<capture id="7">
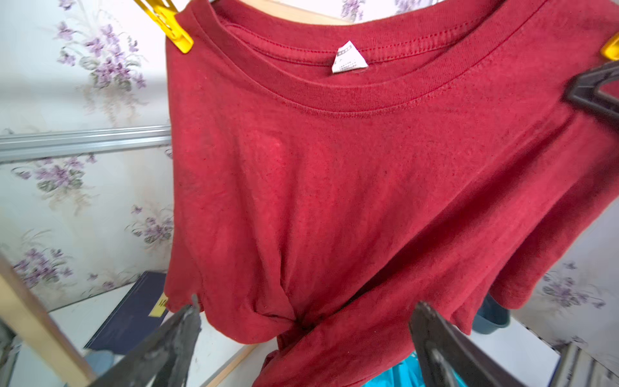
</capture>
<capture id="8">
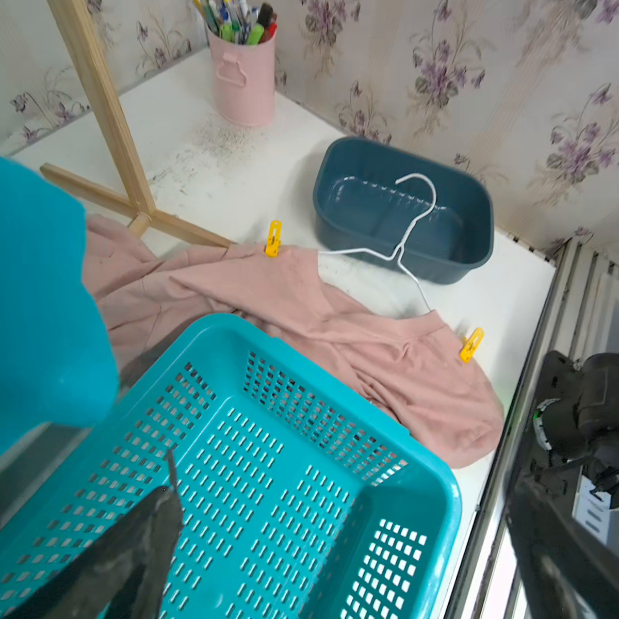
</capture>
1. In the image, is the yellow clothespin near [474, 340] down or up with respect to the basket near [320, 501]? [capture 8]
up
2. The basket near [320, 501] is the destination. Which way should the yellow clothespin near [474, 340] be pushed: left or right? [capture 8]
left
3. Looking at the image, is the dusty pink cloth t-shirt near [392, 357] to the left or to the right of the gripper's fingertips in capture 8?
right
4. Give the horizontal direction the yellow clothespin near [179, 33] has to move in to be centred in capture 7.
right
